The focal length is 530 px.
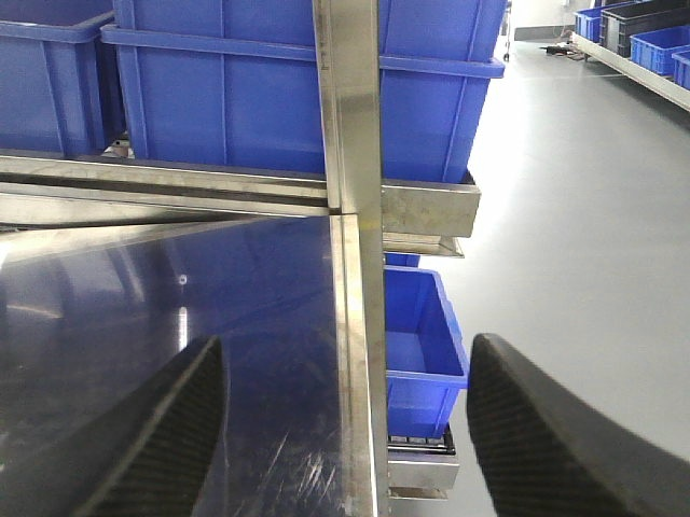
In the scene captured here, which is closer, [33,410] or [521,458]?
[521,458]

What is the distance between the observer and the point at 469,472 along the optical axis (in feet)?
3.935

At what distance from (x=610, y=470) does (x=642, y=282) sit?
1932 millimetres

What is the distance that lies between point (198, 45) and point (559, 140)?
2.609m

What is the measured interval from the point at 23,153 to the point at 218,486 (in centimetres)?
51.7

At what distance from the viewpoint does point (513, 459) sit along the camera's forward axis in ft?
0.315

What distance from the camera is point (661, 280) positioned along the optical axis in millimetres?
1762

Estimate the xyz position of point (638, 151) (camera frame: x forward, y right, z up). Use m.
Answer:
(2.674, 1.463, 0.455)

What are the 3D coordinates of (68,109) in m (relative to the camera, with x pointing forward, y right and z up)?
(0.660, -0.336, 0.164)

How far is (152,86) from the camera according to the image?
2.160 feet

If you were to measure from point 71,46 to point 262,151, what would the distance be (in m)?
0.244

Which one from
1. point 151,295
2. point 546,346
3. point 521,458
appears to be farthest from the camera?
point 546,346

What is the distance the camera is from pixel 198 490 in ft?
0.335

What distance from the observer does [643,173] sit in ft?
8.020

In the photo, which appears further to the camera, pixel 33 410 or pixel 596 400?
pixel 596 400

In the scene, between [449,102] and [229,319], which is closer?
[229,319]

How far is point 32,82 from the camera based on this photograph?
63.9 centimetres

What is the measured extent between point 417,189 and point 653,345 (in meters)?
1.190

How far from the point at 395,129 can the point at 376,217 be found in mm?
129

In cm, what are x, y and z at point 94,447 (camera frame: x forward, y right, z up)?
(7.5, -3.4, -2.8)

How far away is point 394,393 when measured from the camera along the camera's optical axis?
40.01 inches

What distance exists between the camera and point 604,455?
74mm

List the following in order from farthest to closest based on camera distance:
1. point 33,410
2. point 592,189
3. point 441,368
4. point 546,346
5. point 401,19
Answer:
point 592,189, point 546,346, point 441,368, point 401,19, point 33,410
